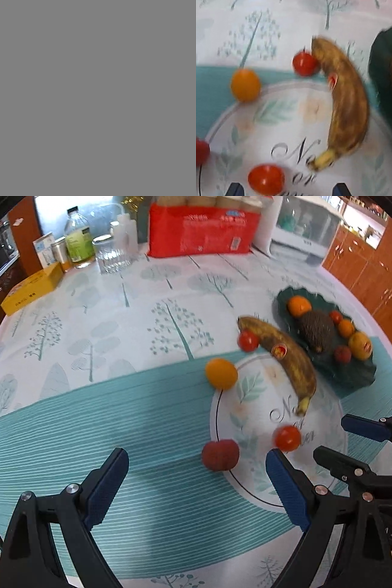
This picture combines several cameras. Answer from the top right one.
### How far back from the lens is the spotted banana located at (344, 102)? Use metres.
0.18

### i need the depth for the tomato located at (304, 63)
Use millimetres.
225

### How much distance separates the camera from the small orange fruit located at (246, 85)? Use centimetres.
21

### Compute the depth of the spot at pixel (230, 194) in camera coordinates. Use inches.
4

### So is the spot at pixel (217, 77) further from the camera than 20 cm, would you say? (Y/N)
Y

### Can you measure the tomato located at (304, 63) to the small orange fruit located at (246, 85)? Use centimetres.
7

